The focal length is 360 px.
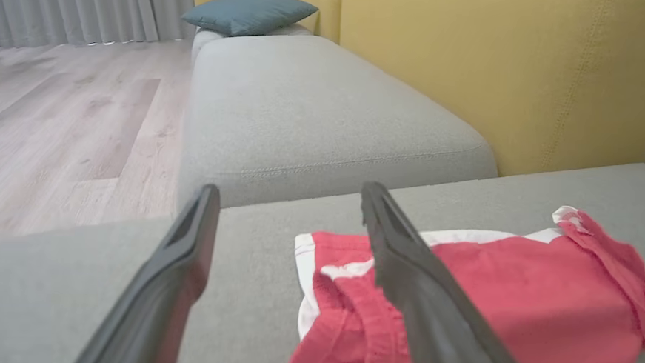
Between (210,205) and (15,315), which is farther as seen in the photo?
(15,315)

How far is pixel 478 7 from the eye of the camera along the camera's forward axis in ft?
2.40

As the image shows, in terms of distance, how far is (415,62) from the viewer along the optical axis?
0.97 metres

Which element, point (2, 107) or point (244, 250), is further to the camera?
point (2, 107)

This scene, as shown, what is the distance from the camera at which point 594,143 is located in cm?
62.9

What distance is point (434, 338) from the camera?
6.8 centimetres

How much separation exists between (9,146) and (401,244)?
5.680 ft

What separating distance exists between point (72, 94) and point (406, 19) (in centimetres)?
181.1

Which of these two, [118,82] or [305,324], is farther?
[118,82]

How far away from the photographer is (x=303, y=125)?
637 millimetres

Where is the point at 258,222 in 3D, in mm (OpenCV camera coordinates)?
(-68, 44, 385)

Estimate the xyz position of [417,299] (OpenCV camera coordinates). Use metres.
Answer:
(0.019, 0.024, 0.075)

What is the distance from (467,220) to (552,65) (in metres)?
0.38

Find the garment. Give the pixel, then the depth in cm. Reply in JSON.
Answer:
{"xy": [517, 318], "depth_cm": 21.7}

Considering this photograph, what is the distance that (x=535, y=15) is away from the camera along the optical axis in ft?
2.01

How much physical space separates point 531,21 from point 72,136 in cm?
157.0

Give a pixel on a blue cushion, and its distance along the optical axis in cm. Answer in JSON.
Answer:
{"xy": [248, 12], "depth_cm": 150.2}

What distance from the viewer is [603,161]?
654mm

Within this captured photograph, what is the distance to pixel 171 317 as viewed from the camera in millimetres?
69

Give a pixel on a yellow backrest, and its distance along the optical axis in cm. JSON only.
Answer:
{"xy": [525, 44], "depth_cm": 63.6}
